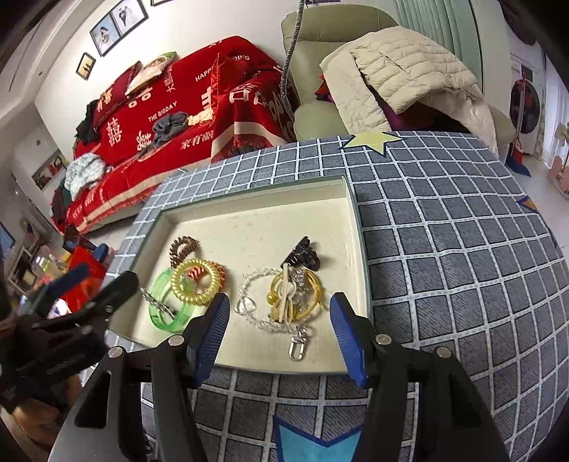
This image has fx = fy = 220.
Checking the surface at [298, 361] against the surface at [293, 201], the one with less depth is the surface at [298, 361].
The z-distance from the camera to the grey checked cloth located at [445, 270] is 17cm.
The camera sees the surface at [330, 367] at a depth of 15cm.
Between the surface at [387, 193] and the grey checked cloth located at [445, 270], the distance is 12cm.
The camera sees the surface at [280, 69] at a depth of 113cm.
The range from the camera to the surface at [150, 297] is 22cm.
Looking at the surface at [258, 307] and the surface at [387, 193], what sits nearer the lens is the surface at [258, 307].
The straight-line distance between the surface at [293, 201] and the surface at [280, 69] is 140cm.
